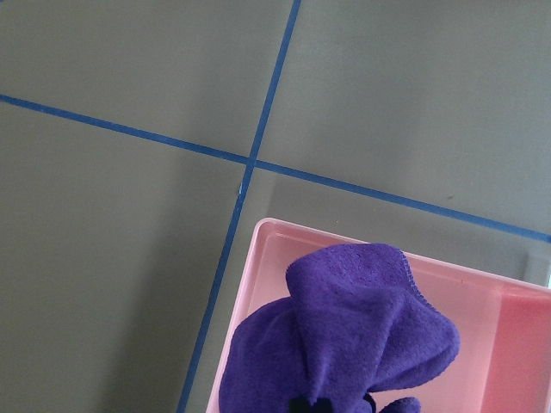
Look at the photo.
### Distance of the spot at pixel column 35, row 100 from the lens in inches? Round it.
21 inches from the camera.

### i need the depth for the spot at pixel column 75, row 151
[inches] Round it.
20 inches.

### What depth does the camera see the spot at pixel column 496, row 272 at in inches? Round it.
Its depth is about 19 inches.

